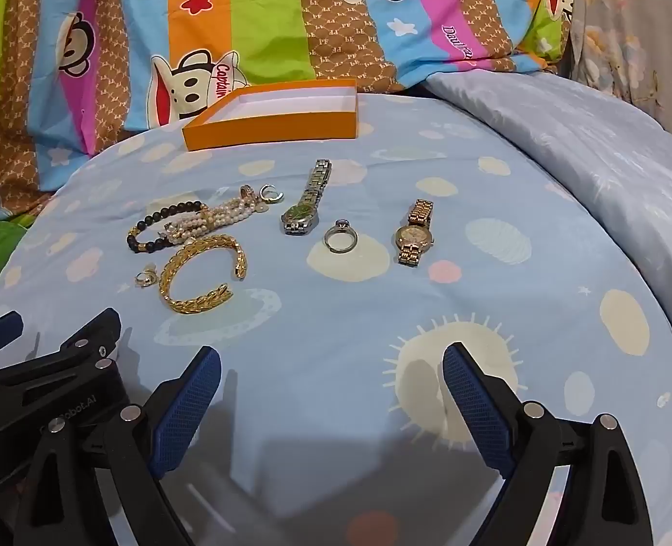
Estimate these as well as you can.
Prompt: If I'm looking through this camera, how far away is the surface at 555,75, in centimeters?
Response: ~58.8 centimeters

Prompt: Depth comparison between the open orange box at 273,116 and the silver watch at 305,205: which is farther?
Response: the open orange box

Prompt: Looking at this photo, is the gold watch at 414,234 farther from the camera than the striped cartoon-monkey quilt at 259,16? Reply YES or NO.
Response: NO

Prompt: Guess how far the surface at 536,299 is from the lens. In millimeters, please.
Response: ~149 millimeters

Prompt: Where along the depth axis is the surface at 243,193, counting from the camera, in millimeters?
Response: ~223 millimeters

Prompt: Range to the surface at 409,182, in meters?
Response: ~0.236 meters

